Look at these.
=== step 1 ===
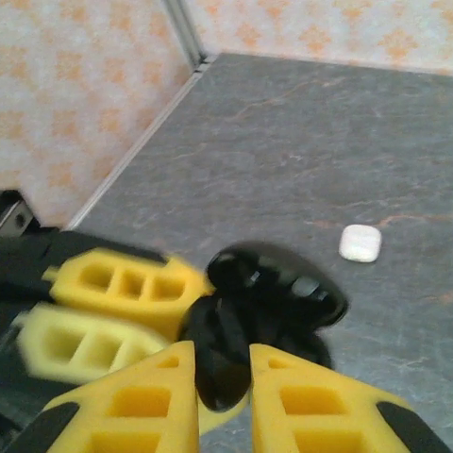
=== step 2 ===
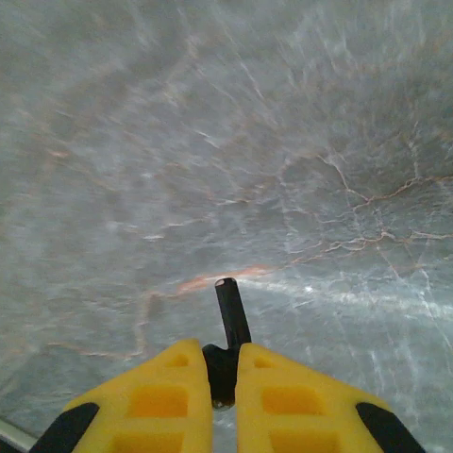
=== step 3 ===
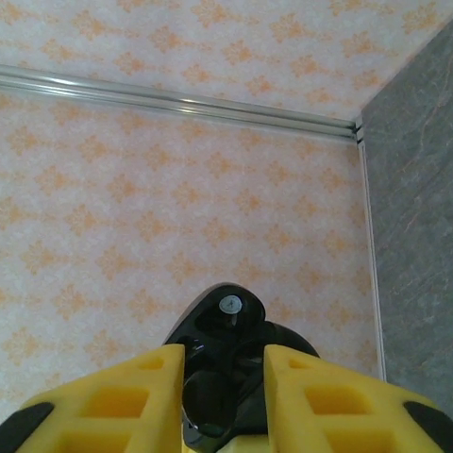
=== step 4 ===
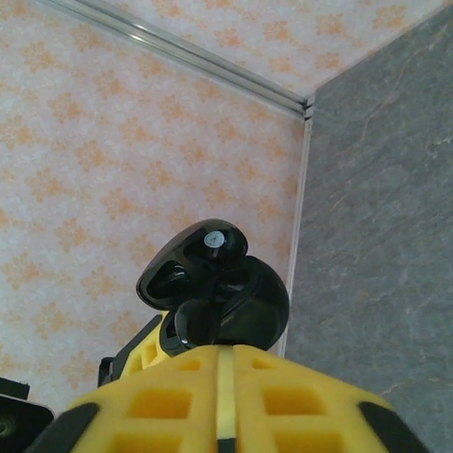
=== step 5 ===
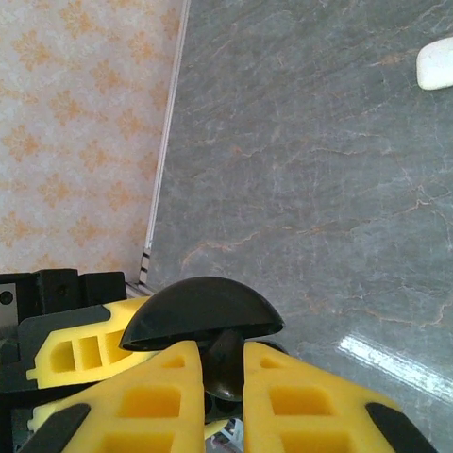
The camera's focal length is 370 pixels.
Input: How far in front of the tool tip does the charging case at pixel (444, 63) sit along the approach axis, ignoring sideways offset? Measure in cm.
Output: 32cm
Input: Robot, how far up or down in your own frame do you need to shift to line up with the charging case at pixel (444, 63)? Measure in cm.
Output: Up: 6cm
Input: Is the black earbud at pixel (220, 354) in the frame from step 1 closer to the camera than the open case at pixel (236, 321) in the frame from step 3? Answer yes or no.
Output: Yes
